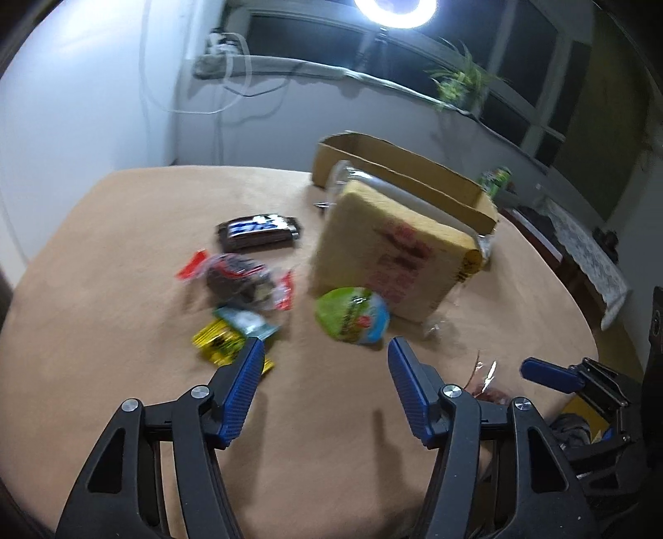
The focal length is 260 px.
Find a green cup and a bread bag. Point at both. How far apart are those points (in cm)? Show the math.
Green cup: at (352, 315), depth ~ 17.0 cm
Bread bag: at (394, 257), depth ~ 16.4 cm
Offset in the image plane ~ 4.7 cm
Depth offset = 17.0 - 16.4 = 0.6 cm
Straight-line distance = sqrt(offset in the image plane**2 + depth offset**2) = sqrt(4.7**2 + 0.6**2) = 4.7 cm
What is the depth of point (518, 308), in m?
0.26
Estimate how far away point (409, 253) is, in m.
0.16
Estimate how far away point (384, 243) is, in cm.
16.1
